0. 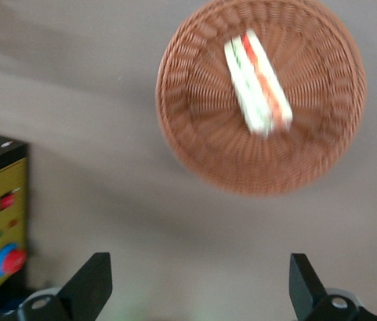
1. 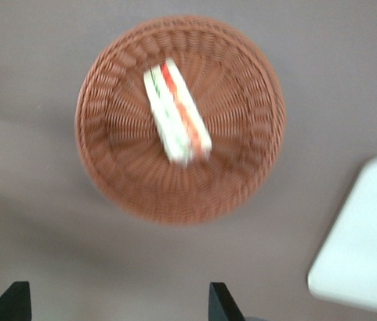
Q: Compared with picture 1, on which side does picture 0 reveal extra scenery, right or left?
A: Left.
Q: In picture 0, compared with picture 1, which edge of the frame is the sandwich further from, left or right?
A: Left.
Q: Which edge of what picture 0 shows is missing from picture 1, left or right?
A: Left.
